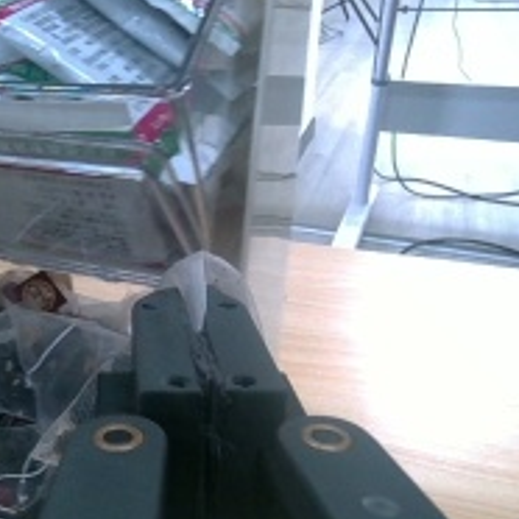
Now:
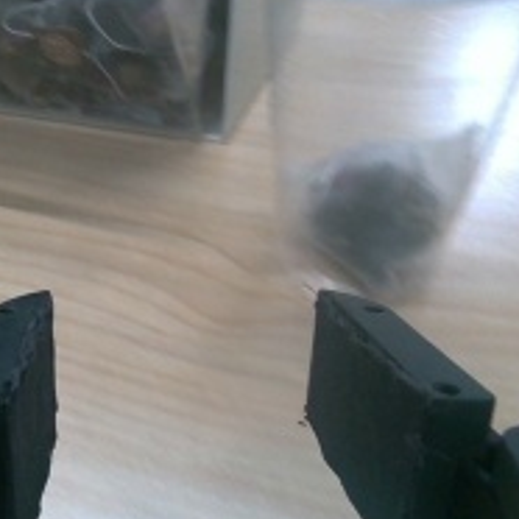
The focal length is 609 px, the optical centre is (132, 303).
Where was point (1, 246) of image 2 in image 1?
out of view
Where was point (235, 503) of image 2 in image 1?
out of view
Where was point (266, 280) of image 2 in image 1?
out of view
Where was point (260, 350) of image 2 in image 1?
out of view
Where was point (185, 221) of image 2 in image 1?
out of view
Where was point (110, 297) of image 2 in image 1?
out of view
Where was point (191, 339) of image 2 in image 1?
out of view
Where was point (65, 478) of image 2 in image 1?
out of view
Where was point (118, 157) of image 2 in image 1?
out of view
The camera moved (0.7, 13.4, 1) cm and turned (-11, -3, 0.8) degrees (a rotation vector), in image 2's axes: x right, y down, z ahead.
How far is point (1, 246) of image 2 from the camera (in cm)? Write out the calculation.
Same point in image 1: out of view, so can't triangulate
Depth by eye ≈ 22.2 cm
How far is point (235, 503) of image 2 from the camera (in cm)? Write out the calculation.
Same point in image 1: out of view, so can't triangulate
Depth by eye ≈ 14.4 cm
